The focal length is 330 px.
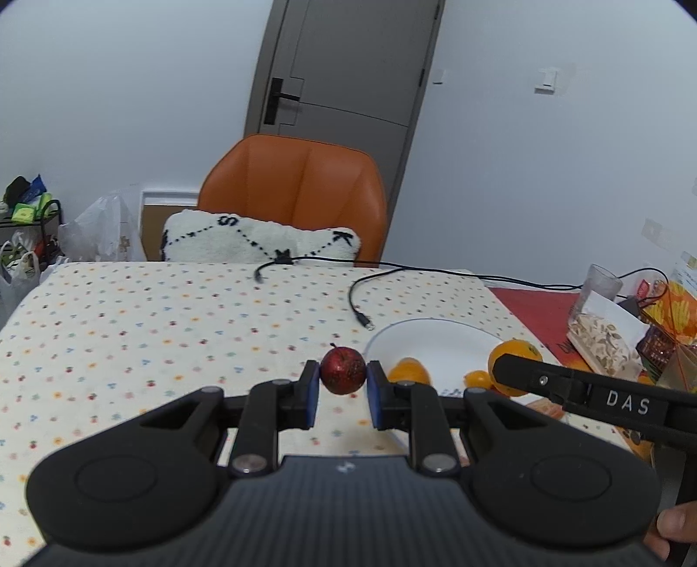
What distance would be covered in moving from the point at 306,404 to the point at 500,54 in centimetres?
147.3

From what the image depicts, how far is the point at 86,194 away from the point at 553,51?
2122 mm

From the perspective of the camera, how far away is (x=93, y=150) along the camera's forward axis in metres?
1.111

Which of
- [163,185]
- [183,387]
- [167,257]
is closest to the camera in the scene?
[183,387]

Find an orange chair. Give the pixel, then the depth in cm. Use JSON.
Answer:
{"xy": [296, 201], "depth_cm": 81.6}

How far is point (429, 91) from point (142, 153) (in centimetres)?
148.8

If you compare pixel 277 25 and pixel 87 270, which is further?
pixel 277 25

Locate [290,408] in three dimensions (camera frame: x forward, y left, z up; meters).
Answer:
(0.097, 0.017, -0.037)

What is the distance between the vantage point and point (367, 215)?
29.52 inches

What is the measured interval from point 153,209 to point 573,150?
1.703m

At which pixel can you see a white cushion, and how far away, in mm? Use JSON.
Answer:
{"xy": [262, 238], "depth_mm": 712}

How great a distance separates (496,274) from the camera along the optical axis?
1.104 metres

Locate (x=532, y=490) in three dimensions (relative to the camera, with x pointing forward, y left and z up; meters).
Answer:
(0.046, -0.036, -0.038)

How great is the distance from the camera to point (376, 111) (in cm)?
147.9

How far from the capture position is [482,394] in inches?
3.69

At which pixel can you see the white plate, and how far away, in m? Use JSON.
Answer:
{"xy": [436, 345], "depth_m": 0.330}

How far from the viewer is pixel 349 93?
1.395 metres

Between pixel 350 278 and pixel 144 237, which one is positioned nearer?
pixel 350 278

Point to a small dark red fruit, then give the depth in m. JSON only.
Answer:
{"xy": [343, 370], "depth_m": 0.148}

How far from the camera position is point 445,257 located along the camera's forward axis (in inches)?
54.41

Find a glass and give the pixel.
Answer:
(603, 284)

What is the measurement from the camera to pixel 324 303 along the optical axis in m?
0.399
